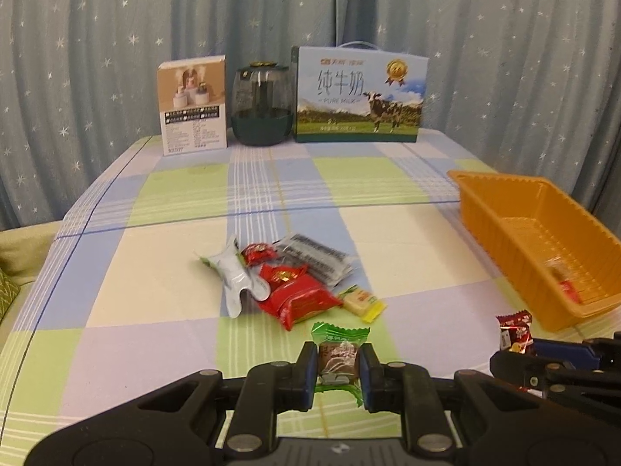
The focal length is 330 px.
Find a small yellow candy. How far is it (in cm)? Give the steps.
Pixel: (364, 302)
Endpoints: (343, 291), (379, 315)
Size in pixels = √((379 − 343)² + (315 − 291)²) = 43 px
True size ≈ 4.1 cm
Depth = focal length × true size ÷ size in pixels = 330 × 4.1 ÷ 43 = 31.5 cm
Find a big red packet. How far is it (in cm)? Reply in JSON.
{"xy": [296, 296], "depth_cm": 26.9}
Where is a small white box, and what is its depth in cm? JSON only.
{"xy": [194, 111], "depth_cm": 53.0}
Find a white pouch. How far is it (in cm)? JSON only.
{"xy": [233, 281], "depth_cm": 28.9}
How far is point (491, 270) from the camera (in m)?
0.367
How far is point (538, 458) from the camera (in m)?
0.048
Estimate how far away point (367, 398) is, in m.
0.099
